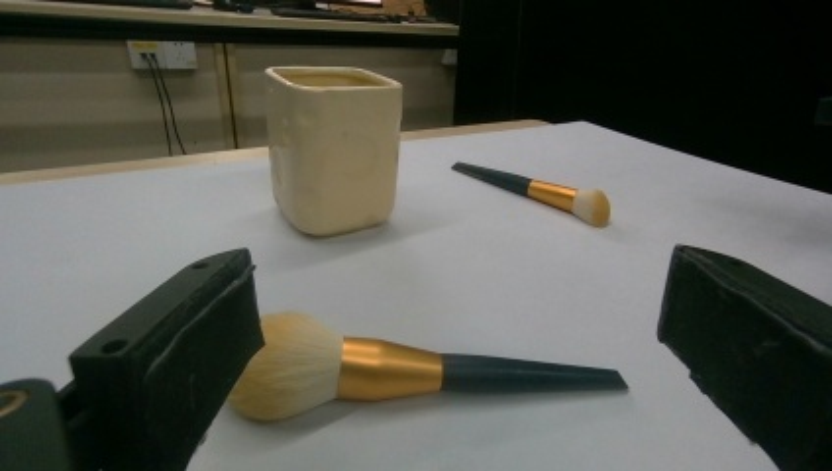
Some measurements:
Operator: What's the cup's width? [centimetres] Round it. Reply in plain English.
Robot: The span of the cup from edge to edge is 9 centimetres.
Operator: what is distance of the cup to the camera
[centimetres] Round it. Reply in plain English.
Robot: The distance from the camera to the cup comes out to 27 centimetres.
Operator: Does the copper ferrule at [391, 369] have a width larger than 1 centimetre? Write 1 for yes and 0 for no.
Robot: 1
Operator: I want to know how far the copper ferrule at [391, 369] is from the camera. [centimetres] Round it. Reply in plain English.
Robot: Measured from the camera, the copper ferrule at [391, 369] is 19 centimetres away.
Operator: Which is the bigger of the two objects in reality, the copper ferrule at [391, 369] or the cup? Reply in plain English.
Robot: Comparing the copper ferrule at [391, 369] with the cup by longest dimension, the larger is the cup.
